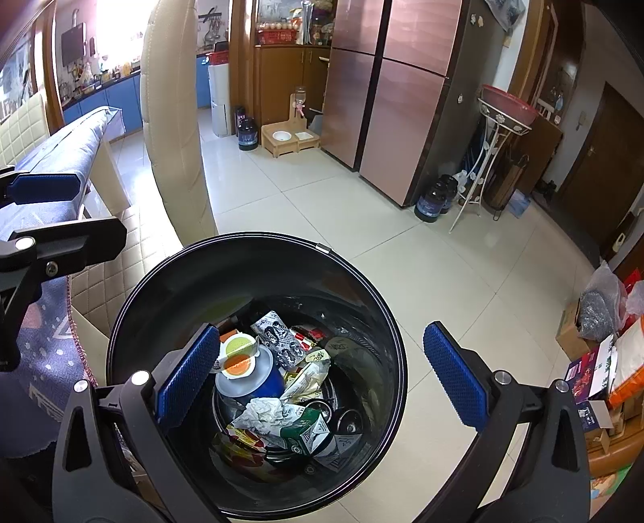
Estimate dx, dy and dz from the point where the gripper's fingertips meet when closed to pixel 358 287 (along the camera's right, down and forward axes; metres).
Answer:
(0.029, -0.014, 0.063)

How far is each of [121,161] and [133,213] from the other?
6.007 feet

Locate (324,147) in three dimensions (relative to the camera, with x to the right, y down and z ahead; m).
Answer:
(0.024, -0.814, 1.698)

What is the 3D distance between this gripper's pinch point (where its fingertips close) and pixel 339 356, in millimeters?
191

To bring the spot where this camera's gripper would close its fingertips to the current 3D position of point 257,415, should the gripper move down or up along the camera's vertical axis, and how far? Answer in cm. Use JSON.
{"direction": "down", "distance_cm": 14.2}

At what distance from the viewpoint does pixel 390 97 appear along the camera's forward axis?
1.056 metres

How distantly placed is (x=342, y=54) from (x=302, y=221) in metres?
1.072

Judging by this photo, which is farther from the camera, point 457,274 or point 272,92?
point 272,92

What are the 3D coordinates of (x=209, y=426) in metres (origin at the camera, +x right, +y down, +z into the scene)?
(-0.159, 0.240, 0.270)

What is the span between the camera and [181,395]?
0.068 meters

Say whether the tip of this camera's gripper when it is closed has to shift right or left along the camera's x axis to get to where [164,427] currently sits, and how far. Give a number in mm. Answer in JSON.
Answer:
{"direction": "left", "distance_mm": 50}

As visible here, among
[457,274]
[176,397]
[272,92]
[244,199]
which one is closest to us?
[176,397]

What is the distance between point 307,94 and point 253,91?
0.411 metres

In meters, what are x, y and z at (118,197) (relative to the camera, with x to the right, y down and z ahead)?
(-0.644, -0.195, 0.576)

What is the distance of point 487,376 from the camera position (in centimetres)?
6.3

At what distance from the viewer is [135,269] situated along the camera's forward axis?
44.8 centimetres

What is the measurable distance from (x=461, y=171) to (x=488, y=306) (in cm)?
96.2

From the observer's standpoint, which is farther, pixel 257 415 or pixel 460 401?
pixel 257 415

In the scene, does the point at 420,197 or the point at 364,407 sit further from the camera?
the point at 420,197

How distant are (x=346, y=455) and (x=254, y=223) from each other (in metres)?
1.118

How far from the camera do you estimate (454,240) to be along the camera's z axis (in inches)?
50.02

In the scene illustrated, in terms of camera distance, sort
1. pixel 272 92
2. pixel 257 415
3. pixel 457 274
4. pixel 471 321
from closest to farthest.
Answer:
pixel 257 415 → pixel 471 321 → pixel 457 274 → pixel 272 92

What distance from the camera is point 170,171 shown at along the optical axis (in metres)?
0.275

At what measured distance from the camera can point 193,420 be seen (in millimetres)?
249

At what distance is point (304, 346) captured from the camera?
1.038 feet

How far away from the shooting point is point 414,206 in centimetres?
141.4

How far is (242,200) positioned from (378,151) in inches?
32.21
